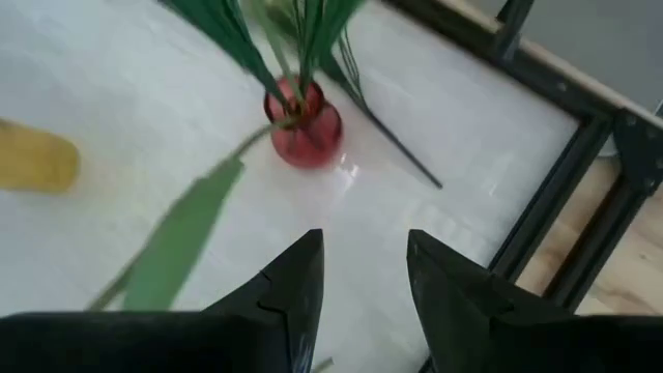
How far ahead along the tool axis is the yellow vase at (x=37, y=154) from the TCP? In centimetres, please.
About 20 centimetres
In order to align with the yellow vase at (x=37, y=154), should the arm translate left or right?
Left
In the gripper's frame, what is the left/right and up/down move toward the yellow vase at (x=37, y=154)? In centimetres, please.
28 centimetres left / 2 centimetres down
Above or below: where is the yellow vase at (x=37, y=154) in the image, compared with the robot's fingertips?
Above
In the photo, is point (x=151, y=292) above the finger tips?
No
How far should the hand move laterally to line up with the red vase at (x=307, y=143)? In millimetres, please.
36 millimetres left
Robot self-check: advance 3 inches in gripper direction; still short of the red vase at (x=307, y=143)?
Yes
